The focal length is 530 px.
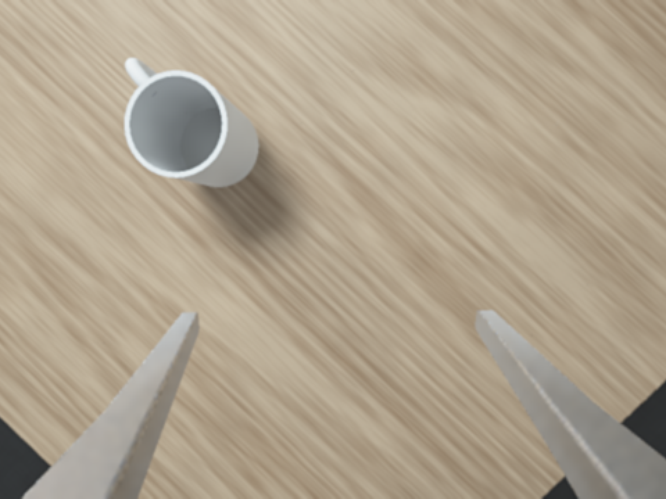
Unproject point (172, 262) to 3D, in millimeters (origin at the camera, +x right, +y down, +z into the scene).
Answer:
(-137, 11, 447)

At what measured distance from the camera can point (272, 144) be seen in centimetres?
43.6

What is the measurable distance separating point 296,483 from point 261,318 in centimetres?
14.5

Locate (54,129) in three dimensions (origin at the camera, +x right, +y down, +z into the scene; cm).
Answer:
(-24.0, -10.3, 44.7)

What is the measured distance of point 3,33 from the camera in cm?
44.5

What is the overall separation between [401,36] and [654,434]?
39.53 inches

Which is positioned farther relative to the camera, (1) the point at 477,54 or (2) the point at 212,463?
(2) the point at 212,463

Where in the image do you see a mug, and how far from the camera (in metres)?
[188,128], 0.436 metres

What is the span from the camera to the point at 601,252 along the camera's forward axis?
42.6 cm

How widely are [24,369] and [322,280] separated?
10.96 inches

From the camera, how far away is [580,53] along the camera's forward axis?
41.8 cm

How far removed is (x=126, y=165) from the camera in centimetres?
44.5

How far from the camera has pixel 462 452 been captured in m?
0.44

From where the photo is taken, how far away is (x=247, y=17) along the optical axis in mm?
432

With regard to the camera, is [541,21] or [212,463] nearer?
[541,21]

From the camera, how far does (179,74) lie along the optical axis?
33.6cm

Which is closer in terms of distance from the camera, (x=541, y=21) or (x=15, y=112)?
(x=541, y=21)

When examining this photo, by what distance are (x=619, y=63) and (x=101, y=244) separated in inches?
17.57
